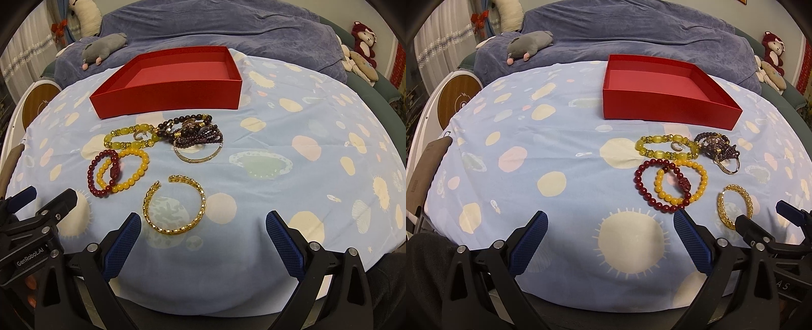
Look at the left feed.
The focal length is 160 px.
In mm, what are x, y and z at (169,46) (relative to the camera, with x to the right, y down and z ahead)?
(-202, -735, 705)

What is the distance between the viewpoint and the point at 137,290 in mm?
96

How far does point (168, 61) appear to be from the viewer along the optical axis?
0.34 meters

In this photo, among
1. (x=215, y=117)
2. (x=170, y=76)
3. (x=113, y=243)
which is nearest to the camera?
(x=113, y=243)

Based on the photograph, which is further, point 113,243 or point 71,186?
point 71,186

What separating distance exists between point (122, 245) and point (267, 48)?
42.50 inches

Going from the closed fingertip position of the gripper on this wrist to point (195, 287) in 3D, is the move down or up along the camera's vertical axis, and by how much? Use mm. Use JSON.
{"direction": "down", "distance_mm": 57}

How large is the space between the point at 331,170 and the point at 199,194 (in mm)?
171

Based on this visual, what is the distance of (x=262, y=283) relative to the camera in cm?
9.9

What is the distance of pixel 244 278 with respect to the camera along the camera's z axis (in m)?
0.10

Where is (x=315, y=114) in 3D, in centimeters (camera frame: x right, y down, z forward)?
(20.1, -10.1, 21.7)

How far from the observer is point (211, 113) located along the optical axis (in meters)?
0.21

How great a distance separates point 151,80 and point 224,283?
379 millimetres

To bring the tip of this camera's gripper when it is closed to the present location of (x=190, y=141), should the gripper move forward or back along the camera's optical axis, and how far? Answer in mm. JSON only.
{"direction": "forward", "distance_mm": 50}

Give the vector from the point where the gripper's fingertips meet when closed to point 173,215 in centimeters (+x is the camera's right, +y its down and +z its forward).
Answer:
(-2.9, 0.4, 0.7)

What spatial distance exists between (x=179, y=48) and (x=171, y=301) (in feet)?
1.56

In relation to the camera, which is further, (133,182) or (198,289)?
(133,182)

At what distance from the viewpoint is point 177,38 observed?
79.2cm

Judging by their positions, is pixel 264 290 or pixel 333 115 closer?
pixel 264 290

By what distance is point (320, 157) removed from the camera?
0.17 m

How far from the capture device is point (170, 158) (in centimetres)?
17.2

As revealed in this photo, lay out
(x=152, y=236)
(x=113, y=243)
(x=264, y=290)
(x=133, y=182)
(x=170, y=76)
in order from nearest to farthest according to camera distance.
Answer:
(x=113, y=243) < (x=264, y=290) < (x=152, y=236) < (x=133, y=182) < (x=170, y=76)

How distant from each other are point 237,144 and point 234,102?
7.3 cm

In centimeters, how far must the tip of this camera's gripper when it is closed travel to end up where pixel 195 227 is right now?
1.5

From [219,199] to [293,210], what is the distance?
0.242ft

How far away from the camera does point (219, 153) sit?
17.3 centimetres

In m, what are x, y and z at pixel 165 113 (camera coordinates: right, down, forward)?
(-0.057, -0.085, 0.217)
